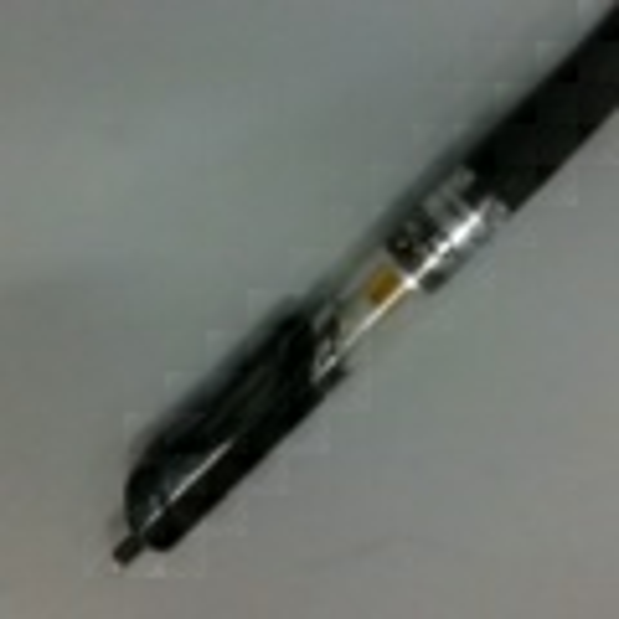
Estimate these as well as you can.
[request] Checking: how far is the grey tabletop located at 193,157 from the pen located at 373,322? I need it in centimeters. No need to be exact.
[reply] About 4 cm.
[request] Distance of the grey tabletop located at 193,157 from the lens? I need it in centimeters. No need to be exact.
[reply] About 13 cm.
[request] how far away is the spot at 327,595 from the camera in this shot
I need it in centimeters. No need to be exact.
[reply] About 16 cm.
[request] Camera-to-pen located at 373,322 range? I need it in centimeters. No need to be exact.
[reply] About 13 cm.
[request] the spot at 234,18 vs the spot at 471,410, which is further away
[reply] The spot at 471,410.
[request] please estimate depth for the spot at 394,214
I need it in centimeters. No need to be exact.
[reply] About 13 cm.
